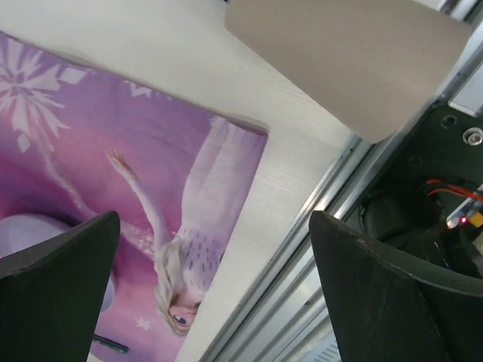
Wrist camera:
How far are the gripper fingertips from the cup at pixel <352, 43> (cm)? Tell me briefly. Around 12.0 cm to the cup at pixel <352, 43>.
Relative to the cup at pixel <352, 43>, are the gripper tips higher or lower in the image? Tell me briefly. In the image, the gripper tips appear lower than the cup at pixel <352, 43>.
